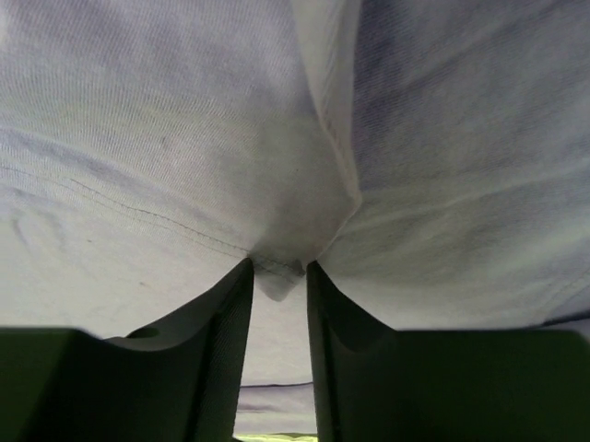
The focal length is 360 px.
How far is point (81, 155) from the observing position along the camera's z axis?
0.408 ft

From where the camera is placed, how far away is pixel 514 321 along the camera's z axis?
0.486 feet

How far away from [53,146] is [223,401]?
0.340ft

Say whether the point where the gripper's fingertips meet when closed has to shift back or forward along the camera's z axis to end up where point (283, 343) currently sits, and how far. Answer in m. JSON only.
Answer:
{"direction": "forward", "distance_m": 0.064}

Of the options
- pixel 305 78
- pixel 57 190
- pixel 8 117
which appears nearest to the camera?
pixel 305 78

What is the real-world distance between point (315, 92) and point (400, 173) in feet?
0.113

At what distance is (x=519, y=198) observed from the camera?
0.333ft

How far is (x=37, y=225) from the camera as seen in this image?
16.8 centimetres

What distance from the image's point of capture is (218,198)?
12.8 cm

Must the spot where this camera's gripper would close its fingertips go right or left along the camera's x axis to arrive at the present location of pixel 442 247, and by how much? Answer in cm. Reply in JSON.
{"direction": "right", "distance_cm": 5.7}

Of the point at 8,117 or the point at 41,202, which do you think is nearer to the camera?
the point at 8,117

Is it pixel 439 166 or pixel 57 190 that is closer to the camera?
pixel 439 166

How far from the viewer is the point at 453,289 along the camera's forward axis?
14.0cm

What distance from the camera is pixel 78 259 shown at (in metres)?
0.185

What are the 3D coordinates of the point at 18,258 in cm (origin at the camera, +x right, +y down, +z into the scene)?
(-15.5, 1.8, 20.0)

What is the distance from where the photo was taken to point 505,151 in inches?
3.59

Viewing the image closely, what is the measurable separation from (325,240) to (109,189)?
0.084 m

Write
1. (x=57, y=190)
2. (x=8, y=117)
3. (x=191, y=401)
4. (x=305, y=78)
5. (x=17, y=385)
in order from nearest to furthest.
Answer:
1. (x=17, y=385)
2. (x=191, y=401)
3. (x=305, y=78)
4. (x=8, y=117)
5. (x=57, y=190)

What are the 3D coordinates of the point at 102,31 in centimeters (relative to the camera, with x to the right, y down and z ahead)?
(-4.8, -4.8, 8.8)

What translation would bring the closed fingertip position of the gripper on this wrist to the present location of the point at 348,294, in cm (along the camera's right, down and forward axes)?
(3.0, 1.3, 0.9)

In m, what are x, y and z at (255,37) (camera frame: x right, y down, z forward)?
(-0.009, -0.044, 0.082)

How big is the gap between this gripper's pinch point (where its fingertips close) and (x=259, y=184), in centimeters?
4.4

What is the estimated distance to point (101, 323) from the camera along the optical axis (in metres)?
0.253

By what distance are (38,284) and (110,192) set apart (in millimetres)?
132

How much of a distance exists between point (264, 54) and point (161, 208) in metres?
0.077

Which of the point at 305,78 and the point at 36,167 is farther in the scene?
the point at 36,167

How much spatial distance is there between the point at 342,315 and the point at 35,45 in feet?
0.350
